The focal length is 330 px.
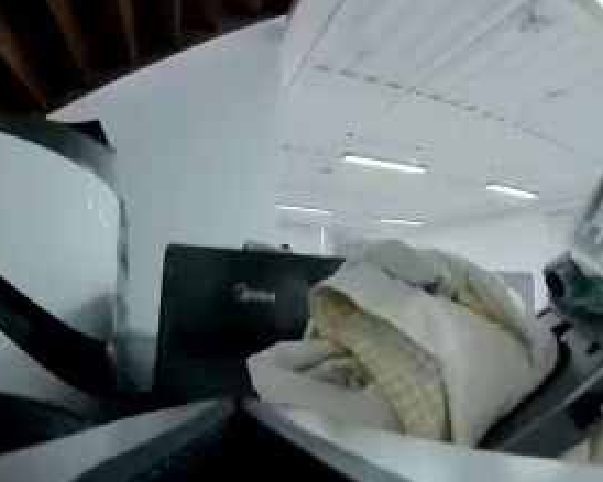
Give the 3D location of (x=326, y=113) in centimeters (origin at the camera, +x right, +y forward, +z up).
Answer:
(28.6, 331.8, 130.4)

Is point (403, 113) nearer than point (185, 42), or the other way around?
point (185, 42)

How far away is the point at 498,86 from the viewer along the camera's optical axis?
270.0 centimetres

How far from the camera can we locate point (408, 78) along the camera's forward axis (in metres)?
2.730

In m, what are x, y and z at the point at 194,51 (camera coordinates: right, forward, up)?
(-0.582, 1.698, 1.114)

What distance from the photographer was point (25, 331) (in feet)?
1.225

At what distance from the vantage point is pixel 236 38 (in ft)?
5.956

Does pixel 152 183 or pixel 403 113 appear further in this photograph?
pixel 403 113

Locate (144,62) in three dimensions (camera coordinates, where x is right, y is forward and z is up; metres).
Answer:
(-0.833, 1.556, 1.004)

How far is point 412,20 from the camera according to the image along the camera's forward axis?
2054 millimetres

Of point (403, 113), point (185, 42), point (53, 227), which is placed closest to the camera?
point (53, 227)

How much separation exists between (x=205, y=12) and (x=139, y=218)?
121.0 cm

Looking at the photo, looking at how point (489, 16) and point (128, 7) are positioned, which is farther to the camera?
point (489, 16)

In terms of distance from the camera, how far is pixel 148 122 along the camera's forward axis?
1.597 metres

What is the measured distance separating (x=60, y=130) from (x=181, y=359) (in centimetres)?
44.9

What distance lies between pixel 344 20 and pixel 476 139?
7.958 ft

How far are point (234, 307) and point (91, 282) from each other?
0.316m

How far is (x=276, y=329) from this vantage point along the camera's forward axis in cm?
36.1

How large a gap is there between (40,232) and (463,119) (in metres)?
3.762

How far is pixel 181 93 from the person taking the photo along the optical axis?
1.673 m

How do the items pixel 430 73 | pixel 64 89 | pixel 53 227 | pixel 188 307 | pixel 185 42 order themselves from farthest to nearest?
pixel 430 73, pixel 185 42, pixel 64 89, pixel 53 227, pixel 188 307

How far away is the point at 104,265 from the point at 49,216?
5.70 inches

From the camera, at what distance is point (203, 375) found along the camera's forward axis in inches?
13.26
